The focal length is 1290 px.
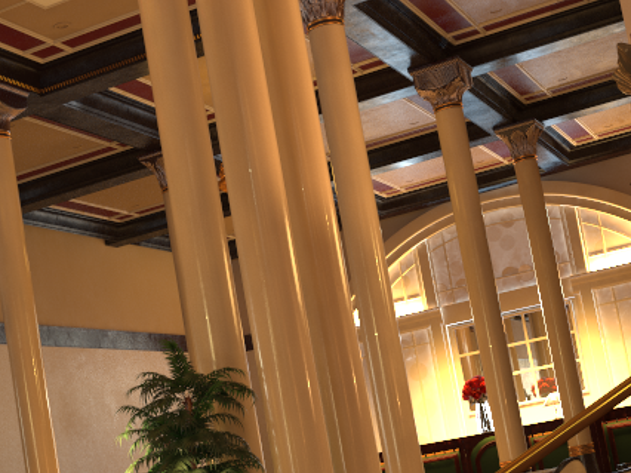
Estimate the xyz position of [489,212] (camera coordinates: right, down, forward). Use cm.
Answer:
(335, -43, 2488)

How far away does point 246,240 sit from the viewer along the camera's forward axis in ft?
25.6

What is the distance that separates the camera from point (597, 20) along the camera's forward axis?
16107mm

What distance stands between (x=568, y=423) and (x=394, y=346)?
22.2 ft

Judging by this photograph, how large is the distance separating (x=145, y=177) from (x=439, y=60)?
5709 mm

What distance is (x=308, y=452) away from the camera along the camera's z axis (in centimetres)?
752

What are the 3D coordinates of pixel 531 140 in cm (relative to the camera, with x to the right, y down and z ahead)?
(329, -144, 1996)

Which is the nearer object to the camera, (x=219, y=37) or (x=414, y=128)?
(x=219, y=37)

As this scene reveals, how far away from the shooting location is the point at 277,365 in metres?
7.62

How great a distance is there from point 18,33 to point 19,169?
5.13 m

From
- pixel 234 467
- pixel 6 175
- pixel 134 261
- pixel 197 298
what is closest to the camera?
pixel 234 467

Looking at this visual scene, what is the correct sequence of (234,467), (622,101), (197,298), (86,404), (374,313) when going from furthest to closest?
(86,404) → (622,101) → (374,313) → (197,298) → (234,467)

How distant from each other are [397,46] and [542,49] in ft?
7.39

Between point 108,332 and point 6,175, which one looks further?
point 108,332

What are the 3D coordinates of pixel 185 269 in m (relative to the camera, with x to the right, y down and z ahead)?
(-0.88, 0.23, 8.89)

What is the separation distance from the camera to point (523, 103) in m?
20.1

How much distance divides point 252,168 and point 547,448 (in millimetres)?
3247

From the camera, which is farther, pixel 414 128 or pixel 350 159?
pixel 414 128

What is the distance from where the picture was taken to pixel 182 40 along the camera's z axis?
30.1 feet

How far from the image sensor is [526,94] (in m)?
19.6

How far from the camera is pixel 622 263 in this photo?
23.8 metres

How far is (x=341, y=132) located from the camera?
12.3 m

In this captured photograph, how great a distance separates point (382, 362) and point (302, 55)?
3.91 meters
